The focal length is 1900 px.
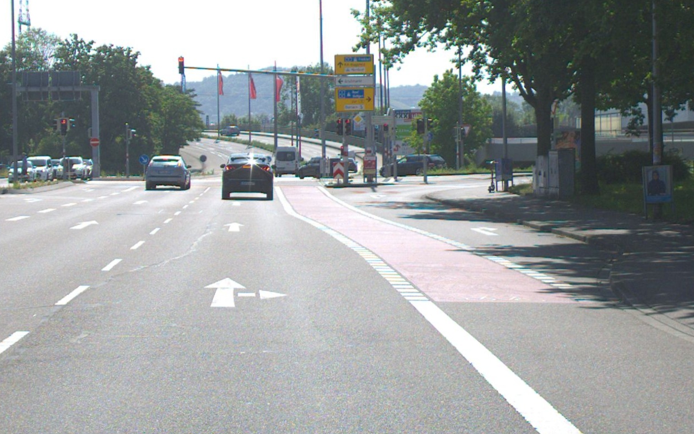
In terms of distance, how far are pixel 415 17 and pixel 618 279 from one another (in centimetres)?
4389

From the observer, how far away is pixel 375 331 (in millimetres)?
16710

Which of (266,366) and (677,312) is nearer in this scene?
(266,366)

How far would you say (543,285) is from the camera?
23.6 metres

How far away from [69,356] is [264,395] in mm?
2775

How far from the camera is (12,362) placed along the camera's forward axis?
1393 cm

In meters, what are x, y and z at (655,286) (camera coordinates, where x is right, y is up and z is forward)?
(3.59, -0.80, 22.23)

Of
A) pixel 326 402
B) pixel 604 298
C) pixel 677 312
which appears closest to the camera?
pixel 326 402

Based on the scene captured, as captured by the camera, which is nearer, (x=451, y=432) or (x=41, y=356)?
(x=451, y=432)

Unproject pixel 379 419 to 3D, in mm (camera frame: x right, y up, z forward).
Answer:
(186, -1169, 11094)

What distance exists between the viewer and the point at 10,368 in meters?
13.5

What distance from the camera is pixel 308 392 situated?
1228 centimetres

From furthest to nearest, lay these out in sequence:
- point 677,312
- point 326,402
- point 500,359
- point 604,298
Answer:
point 604,298 → point 677,312 → point 500,359 → point 326,402

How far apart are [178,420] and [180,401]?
2.70ft

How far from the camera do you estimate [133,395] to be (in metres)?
12.3

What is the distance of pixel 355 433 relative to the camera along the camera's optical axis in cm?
1056

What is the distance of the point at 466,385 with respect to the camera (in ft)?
41.6

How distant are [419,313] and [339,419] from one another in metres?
7.74

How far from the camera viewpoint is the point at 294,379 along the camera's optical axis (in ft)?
42.4

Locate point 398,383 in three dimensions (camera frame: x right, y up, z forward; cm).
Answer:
(34, -111, 1271)

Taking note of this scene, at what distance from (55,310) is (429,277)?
7.68m

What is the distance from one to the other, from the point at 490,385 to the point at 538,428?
1.74 m

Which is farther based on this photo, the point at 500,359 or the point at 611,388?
the point at 500,359
